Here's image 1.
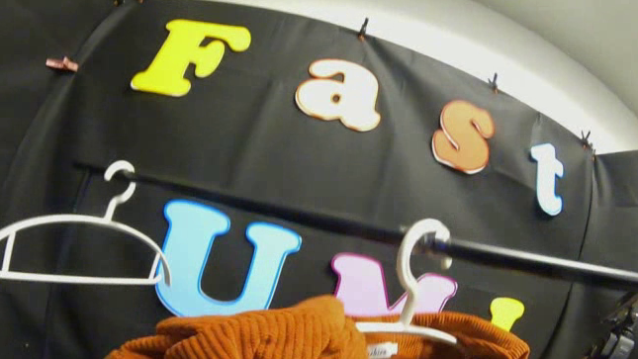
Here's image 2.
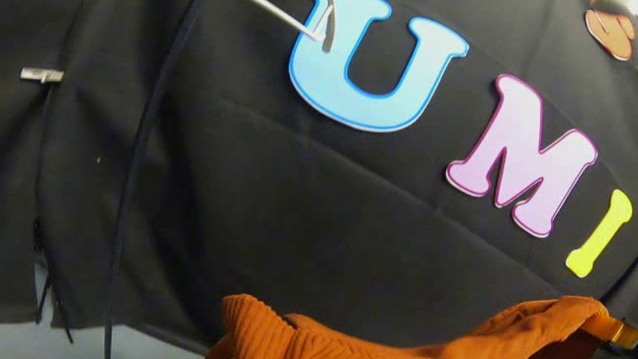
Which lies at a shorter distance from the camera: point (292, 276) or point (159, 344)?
point (292, 276)
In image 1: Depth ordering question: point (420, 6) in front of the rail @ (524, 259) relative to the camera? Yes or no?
No.
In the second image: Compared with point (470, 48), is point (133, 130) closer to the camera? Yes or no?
No.
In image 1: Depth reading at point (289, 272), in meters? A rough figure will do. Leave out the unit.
0.71
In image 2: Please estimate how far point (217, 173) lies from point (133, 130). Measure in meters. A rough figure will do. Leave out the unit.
0.25
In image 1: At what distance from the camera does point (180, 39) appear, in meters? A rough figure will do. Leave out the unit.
0.85
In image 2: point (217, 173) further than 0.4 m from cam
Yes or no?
Yes.
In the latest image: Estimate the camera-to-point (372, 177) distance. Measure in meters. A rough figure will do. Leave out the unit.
0.66
